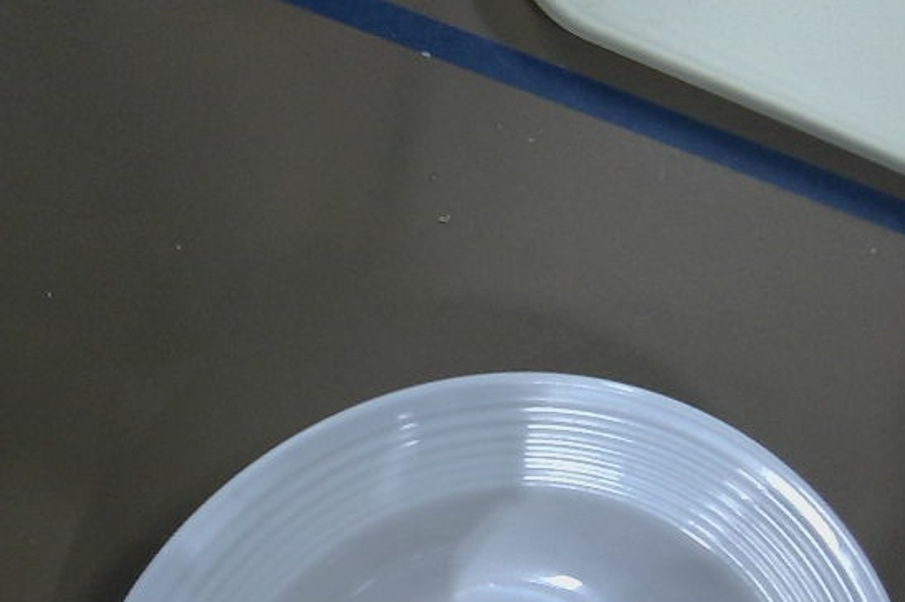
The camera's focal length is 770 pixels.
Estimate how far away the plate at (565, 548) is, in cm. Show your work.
Real span ≈ 18.3 cm
Opposite edges: (143, 577), (874, 577)
Span in pixels = 874 − 143 = 731 px
Depth = focal length × real span / span in pixels = 770 × 18.3 / 731 = 19.3 cm
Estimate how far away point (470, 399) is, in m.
0.183
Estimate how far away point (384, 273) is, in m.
0.216
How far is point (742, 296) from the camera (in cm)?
23.0
